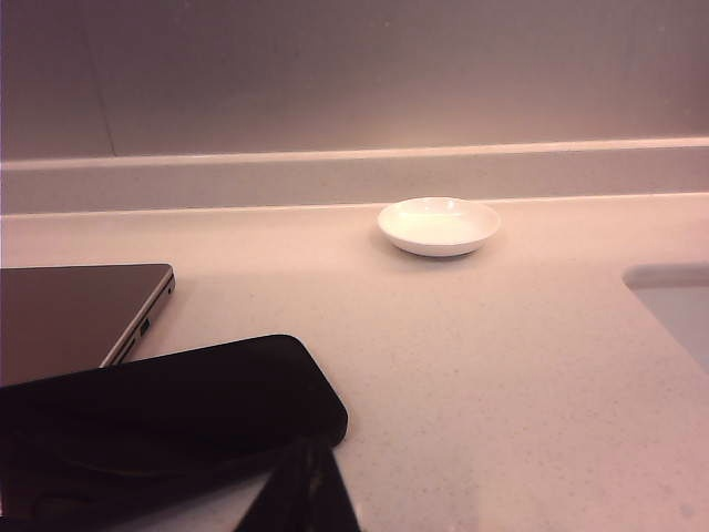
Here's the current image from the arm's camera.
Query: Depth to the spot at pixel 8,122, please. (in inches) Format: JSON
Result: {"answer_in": 19.3}
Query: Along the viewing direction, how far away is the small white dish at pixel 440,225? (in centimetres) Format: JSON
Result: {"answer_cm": 44.7}
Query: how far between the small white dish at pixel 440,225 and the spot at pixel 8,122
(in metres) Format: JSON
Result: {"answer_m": 0.429}
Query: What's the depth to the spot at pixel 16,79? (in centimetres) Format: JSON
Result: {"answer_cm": 47.1}
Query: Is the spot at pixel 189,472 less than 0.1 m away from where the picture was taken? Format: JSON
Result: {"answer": false}
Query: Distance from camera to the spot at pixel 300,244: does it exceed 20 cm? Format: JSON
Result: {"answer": true}
